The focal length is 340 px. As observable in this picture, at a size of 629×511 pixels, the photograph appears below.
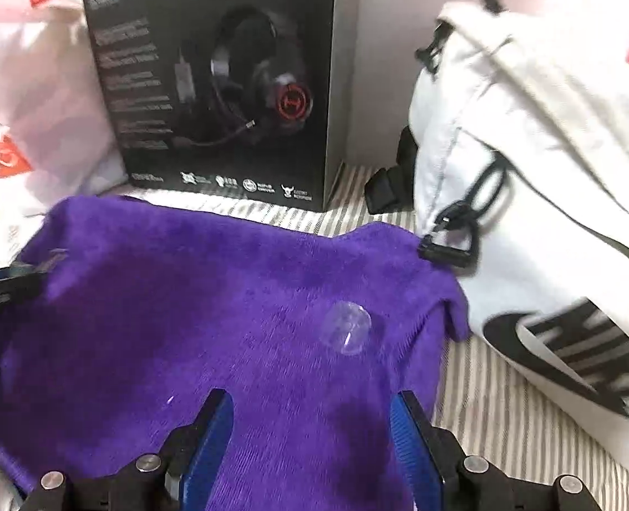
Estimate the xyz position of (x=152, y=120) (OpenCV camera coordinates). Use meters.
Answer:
(-0.139, -0.124, 0.259)

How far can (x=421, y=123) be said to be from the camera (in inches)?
8.94

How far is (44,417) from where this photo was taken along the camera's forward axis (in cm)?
15.2

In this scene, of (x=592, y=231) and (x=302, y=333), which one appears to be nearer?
(x=592, y=231)

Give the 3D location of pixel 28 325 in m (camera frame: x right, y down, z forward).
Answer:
(-0.230, 0.045, 0.198)

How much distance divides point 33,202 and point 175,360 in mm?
275

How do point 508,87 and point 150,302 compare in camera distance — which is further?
point 150,302

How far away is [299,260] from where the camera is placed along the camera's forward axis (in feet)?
0.717

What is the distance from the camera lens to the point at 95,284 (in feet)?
0.749

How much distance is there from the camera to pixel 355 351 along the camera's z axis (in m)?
0.193

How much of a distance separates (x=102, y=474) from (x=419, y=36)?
0.386 meters

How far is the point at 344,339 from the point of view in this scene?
0.640 feet

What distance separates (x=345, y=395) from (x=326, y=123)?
18.1 cm

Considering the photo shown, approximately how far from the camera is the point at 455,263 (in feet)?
0.560

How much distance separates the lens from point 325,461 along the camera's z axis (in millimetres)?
150

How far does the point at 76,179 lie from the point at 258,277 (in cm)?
23.8

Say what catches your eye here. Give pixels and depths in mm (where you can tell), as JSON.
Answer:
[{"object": "headset box", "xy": [222, 71], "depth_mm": 217}, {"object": "small clear plastic cap", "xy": [345, 329]}, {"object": "white Nike bag", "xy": [583, 266], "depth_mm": 123}, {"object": "purple towel", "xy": [222, 321], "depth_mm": 209}]

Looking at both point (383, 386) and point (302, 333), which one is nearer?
point (383, 386)
